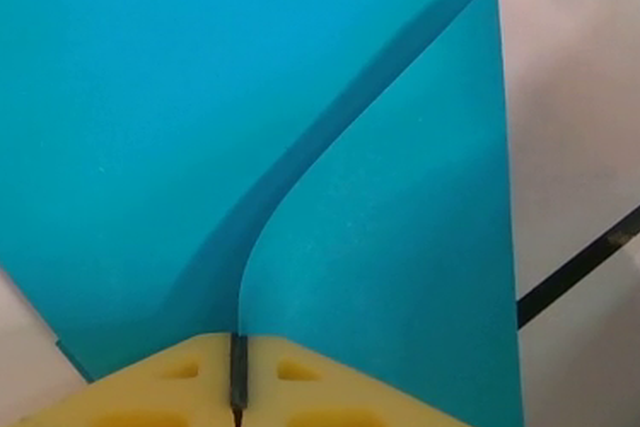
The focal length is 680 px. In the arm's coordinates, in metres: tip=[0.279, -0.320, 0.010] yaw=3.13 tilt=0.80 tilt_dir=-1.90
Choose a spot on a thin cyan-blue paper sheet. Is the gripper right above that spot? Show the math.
Thin cyan-blue paper sheet: at (166, 35)
Spot straight below the gripper: (230, 369)
Error right in the picture ≈ -0.012 m
Error up in the picture ≈ 0.050 m
Picture right, in the arm's axes = (cos(yaw), sin(yaw)) = (cos(3.13), sin(3.13)) = (-1.000, 0.012)
Picture up, in the arm's axes = (-sin(yaw), cos(yaw)) = (-0.012, -1.000)
Move = error right × picture right + error up × picture up = -0.012 × (-1.000, 0.012) + 0.050 × (-0.012, -1.000) = (0.011, -0.050) m
Goal = tip + move = (0.279, -0.320) + (0.011, -0.050) = (0.290, -0.370) m
Distance to move = √(0.011² + (-0.050)²) = 0.051 m
Lined up (within 0.02 m)? 0.051 ≥ 0.02, so no
